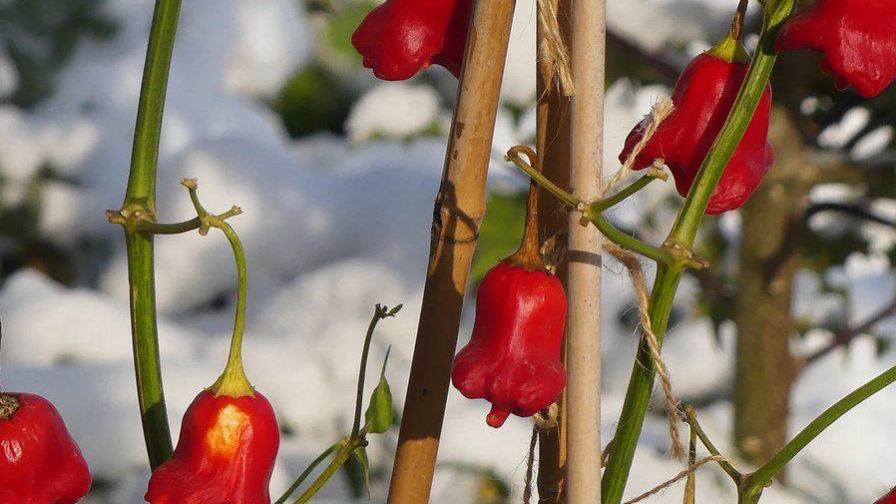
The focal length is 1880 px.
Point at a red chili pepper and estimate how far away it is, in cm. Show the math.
Position in the image: (517, 333)
Endpoints: (498, 424), (535, 184)
Size in the image = √((535 - 498)² + (424 - 184)²) = 243 px
Actual size ≈ 7.2 cm
Depth = focal length · actual size / size in the image = 1880 · 7.2 / 243 = 55.7 cm
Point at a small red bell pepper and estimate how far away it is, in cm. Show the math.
Position in the image: (706, 124)
Endpoints: (704, 211), (739, 11)
Size in the image = √((739 - 704)² + (211 - 11)²) = 203 px
Actual size ≈ 6.0 cm
Depth = focal length · actual size / size in the image = 1880 · 6.0 / 203 = 55.6 cm
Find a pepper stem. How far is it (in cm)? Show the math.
Position in the image: (236, 338)
Endpoints: (194, 180), (240, 396)
Size in the image = √((240 - 194)² + (396 - 180)²) = 221 px
Actual size ≈ 6.4 cm
Depth = focal length · actual size / size in the image = 1880 · 6.4 / 221 = 54.4 cm
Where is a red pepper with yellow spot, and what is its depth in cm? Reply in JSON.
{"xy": [224, 439], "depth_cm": 53.2}
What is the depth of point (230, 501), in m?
0.533
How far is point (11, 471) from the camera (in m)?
0.550
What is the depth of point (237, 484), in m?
0.534
